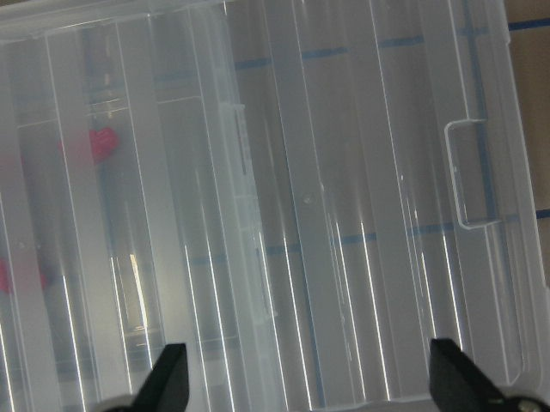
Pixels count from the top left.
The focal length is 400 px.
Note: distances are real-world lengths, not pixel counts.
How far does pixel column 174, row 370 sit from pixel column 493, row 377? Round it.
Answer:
12 inches.
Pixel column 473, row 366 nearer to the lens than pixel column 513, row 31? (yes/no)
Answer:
Yes.
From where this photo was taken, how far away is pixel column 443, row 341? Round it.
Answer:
6 inches.
